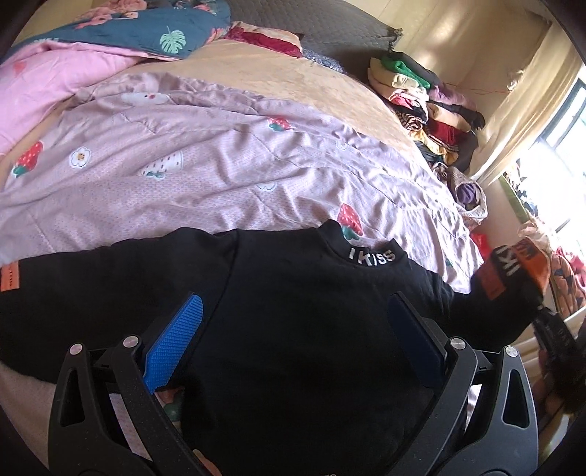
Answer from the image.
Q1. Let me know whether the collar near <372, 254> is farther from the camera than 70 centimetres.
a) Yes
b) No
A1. b

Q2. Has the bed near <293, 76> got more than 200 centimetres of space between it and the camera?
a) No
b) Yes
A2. a

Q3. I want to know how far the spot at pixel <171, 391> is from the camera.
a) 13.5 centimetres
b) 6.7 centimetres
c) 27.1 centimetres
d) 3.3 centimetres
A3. a

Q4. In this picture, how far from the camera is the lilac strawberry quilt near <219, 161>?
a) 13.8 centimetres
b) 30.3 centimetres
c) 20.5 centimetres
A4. b

